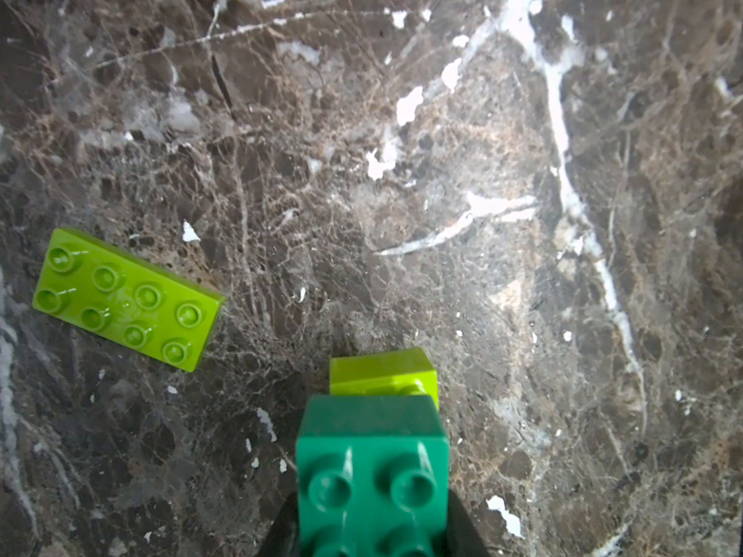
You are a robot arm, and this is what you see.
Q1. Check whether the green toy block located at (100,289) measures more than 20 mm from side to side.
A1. yes

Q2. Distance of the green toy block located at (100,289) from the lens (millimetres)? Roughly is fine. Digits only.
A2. 133

